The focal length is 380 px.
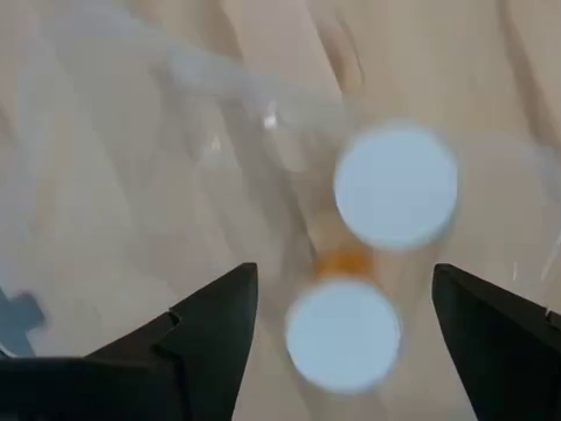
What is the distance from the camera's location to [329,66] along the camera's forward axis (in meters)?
0.197

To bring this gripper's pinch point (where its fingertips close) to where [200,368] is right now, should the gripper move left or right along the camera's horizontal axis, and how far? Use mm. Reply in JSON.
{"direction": "left", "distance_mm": 34}

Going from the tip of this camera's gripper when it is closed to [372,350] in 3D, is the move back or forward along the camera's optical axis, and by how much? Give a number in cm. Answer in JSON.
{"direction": "forward", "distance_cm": 3.7}

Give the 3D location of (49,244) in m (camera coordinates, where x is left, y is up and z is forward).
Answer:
(0.138, -0.021, 0.239)

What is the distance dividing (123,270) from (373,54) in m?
0.188

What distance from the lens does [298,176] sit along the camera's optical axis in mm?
208

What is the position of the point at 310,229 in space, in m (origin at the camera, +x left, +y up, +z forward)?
(-0.017, -0.011, 0.211)

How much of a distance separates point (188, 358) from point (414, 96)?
175 millimetres

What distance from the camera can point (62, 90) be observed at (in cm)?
22.4

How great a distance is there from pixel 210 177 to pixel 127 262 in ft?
0.240

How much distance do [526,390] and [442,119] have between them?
6.11 inches

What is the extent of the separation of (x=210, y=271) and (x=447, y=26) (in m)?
0.183

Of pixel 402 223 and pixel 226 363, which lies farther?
pixel 402 223

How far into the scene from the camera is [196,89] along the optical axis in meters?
0.211

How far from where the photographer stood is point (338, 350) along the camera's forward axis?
14.5 centimetres

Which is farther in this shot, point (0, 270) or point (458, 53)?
point (0, 270)

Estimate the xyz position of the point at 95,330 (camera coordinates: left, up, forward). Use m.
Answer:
(0.113, -0.074, 0.242)

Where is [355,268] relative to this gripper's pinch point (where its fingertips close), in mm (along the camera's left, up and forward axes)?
(-21, -12, 99)

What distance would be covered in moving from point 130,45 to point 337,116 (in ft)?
0.392

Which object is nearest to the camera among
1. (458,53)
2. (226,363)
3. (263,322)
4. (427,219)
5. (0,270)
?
(226,363)

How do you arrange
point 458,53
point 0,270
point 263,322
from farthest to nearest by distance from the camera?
point 0,270
point 263,322
point 458,53

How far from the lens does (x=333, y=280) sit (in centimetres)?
14.7

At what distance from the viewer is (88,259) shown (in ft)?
0.776

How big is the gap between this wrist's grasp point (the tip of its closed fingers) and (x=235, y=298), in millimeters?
38

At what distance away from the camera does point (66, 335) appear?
0.808ft

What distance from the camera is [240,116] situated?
0.685 feet

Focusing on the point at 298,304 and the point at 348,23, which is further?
the point at 348,23
